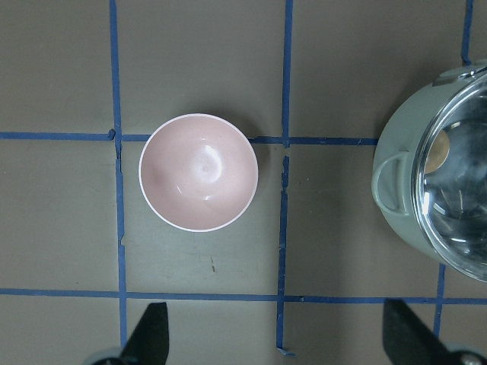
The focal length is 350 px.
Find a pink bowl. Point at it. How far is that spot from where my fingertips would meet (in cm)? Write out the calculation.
Where the fingertips would meet: pixel (272, 310), depth ≈ 16.0 cm
Pink bowl: pixel (198, 172), depth ≈ 50.1 cm
Ahead = object depth - fingertip depth = 50.1 - 16.0 = 34.1 cm
Right of the fingertips ≈ -7.9 cm
Down from the fingertips ≈ -7.3 cm
Straight-line distance = √(ahead² + right² + down²) = √(34.1² + (-7.9)² + (-7.3)²) = 35.8 cm
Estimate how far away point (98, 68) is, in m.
0.490
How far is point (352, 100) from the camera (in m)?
0.494
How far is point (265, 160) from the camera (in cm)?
50.6
